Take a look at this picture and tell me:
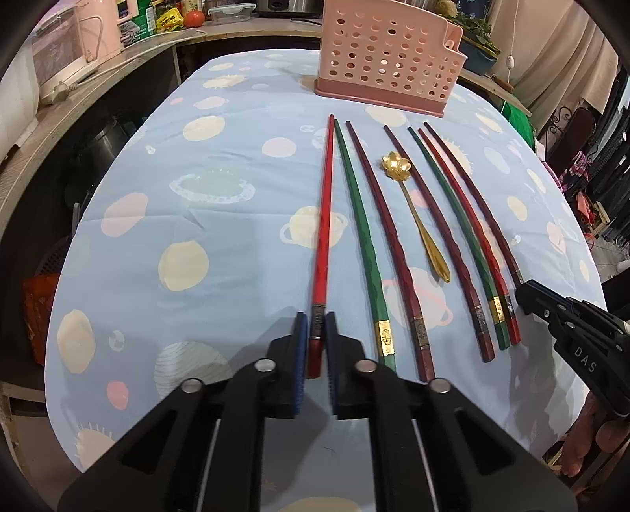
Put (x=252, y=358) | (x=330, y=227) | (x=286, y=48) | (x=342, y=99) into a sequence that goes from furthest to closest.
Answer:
(x=286, y=48)
(x=342, y=99)
(x=330, y=227)
(x=252, y=358)

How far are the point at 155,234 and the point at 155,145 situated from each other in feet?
0.391

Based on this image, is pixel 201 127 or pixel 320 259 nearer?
pixel 320 259

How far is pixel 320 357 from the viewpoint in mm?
118

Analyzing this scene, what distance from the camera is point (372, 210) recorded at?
0.168m

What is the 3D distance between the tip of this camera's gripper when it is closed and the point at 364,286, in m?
0.034

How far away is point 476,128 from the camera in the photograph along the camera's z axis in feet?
0.898

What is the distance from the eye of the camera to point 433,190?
18.7 centimetres

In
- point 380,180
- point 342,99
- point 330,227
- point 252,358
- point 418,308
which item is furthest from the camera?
point 342,99

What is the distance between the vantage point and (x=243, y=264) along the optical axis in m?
0.139

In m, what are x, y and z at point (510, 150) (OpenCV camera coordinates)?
(0.310, -0.167, 0.265)

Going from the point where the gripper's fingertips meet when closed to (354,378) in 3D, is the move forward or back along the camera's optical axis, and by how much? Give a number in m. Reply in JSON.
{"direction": "back", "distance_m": 0.056}

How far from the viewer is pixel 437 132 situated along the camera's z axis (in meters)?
0.239

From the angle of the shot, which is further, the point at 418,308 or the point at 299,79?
the point at 299,79

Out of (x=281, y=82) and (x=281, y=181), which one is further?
(x=281, y=82)

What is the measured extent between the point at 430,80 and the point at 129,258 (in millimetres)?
362

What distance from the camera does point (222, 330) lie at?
0.391ft

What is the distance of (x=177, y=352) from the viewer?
4.31 inches

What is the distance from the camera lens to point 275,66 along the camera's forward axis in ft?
1.005

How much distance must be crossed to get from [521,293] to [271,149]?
0.792 feet

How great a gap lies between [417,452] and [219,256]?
5.41 inches

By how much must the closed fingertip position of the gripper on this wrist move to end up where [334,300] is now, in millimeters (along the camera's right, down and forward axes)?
(10, -9, 4)

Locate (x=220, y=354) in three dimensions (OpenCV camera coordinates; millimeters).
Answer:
(-50, 52, 113)

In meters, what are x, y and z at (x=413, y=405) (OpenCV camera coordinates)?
(0.031, 0.047, 0.061)

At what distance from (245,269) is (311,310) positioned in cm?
4.5

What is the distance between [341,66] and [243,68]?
0.623 ft

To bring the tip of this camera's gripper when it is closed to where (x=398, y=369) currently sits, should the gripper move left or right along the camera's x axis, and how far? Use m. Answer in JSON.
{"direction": "right", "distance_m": 0.046}
